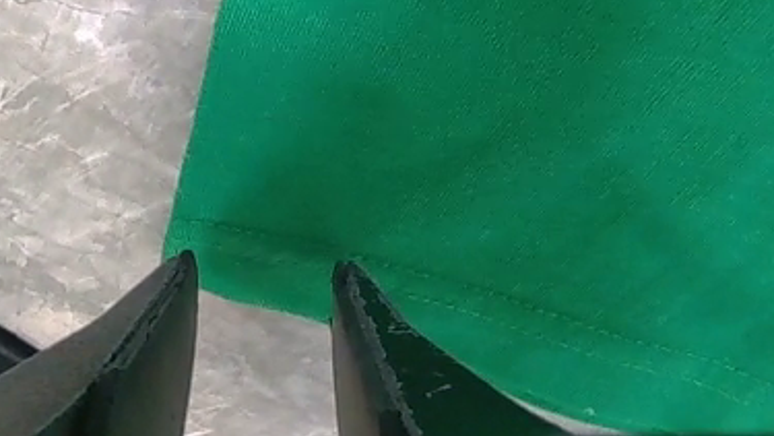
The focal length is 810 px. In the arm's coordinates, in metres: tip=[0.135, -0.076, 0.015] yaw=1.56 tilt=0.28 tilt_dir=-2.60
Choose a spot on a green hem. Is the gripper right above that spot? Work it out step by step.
Green hem: at (525, 329)
Where the gripper would land: (272, 240)
Offset right in the picture ≈ 0.050 m
Offset up in the picture ≈ -0.014 m
Picture right, in the arm's axes = (cos(yaw), sin(yaw)) = (cos(1.56), sin(1.56)) = (0.011, 1.000)
Picture up, in the arm's axes = (-sin(yaw), cos(yaw)) = (-1.000, 0.011)
Move = offset right * picture right + offset up * picture up = 0.050 * (0.011, 1.000) + (-0.014) * (-1.000, 0.011) = (0.015, 0.050) m
Goal = tip + move = (0.135, -0.076) + (0.015, 0.050) = (0.150, -0.026) m
Distance to move = sqrt(0.015^2 + 0.050^2) = 0.052 m
Lined up (within 0.02 m)? 0.052 >= 0.02, so no
